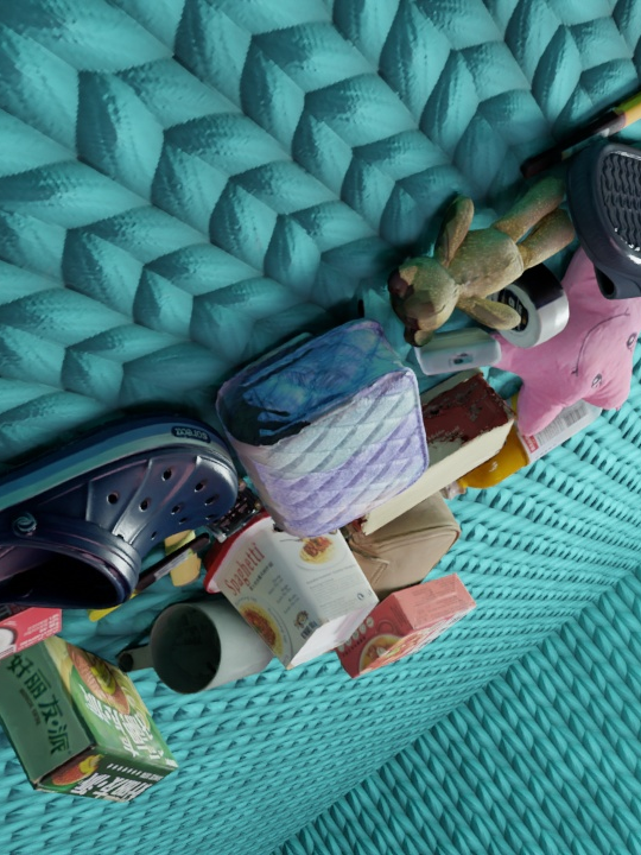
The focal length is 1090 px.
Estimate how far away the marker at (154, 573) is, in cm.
88.8
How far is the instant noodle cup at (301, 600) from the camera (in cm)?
95.7
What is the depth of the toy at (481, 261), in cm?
75.1
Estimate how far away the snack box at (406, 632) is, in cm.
110.7
